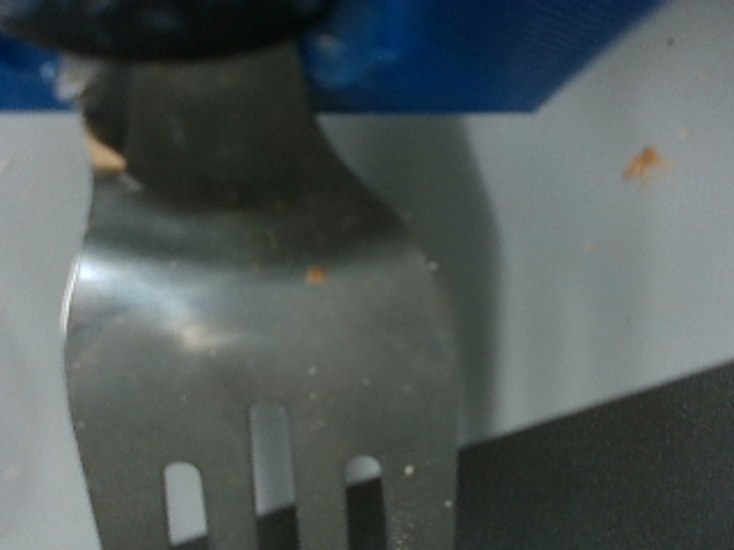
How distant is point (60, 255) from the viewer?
0.342ft

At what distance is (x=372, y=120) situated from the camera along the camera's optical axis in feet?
0.316

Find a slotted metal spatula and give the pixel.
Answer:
(253, 299)

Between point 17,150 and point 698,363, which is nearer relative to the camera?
point 17,150

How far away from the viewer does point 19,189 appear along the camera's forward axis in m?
0.099

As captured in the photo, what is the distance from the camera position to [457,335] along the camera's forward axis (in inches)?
4.50

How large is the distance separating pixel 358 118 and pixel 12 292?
0.193 feet

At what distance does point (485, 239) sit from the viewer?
10.6 cm

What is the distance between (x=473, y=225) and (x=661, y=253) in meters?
0.029

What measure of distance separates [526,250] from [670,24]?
36 millimetres

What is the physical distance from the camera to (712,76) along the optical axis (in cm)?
9.5

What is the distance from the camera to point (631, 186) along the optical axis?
0.102 m

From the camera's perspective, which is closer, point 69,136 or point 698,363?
point 69,136

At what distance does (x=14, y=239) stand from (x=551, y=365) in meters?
0.086

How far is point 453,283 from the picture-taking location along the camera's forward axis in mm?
109

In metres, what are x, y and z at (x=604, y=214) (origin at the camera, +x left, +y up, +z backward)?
(-0.033, 0.009, -0.104)

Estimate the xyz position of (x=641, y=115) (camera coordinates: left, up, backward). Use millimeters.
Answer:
(-36, 21, -97)
